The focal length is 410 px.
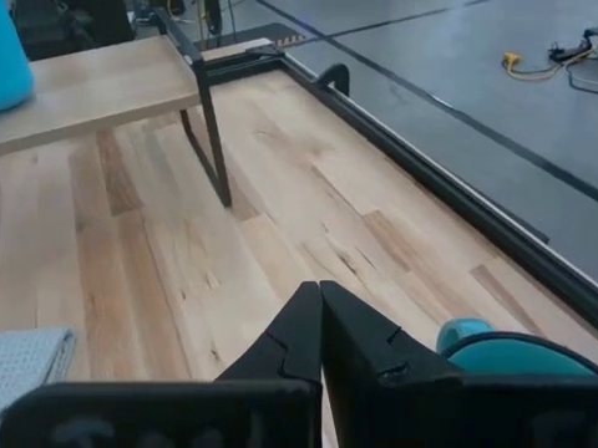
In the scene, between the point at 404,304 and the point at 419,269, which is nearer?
the point at 404,304

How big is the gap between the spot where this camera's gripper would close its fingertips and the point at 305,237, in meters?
0.333

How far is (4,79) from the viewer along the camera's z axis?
352 mm

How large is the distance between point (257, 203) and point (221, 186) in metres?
0.049

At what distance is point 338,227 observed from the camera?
453 millimetres

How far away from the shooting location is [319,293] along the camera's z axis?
0.095 m

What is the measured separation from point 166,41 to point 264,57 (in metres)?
0.317

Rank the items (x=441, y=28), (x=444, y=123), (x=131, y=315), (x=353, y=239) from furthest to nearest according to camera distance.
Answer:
(x=441, y=28), (x=444, y=123), (x=353, y=239), (x=131, y=315)

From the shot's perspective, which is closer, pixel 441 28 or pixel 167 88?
pixel 167 88

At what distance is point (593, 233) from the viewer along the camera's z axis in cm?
160.2

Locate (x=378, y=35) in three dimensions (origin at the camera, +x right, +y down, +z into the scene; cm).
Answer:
(61.9, -148.7, 321.3)

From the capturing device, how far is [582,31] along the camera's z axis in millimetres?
3008

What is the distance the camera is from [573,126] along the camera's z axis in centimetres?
216.4

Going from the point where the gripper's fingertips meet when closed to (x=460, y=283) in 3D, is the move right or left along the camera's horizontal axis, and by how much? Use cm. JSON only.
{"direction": "right", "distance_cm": 14.8}

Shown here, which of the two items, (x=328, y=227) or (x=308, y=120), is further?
(x=308, y=120)

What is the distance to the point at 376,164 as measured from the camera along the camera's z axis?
0.537 metres

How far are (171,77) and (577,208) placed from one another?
1815 millimetres

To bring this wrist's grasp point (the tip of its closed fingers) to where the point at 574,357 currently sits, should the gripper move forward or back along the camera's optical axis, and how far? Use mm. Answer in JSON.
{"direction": "forward", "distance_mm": 122}

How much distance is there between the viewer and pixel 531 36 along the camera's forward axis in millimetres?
3017

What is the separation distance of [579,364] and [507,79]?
2.794 metres

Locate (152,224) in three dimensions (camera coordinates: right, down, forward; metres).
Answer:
(-0.172, 0.001, 0.466)

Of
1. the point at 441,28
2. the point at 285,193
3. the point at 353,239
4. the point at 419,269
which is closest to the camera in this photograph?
the point at 419,269

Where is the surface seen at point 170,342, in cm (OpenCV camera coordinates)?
(-11.5, 10.6, 35.2)

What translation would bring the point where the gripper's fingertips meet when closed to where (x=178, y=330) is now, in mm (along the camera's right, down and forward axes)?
(-114, 78, 251)

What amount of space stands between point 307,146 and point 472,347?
0.394 meters

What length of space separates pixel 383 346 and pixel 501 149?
7.306 ft

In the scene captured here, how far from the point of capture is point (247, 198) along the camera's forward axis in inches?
19.48
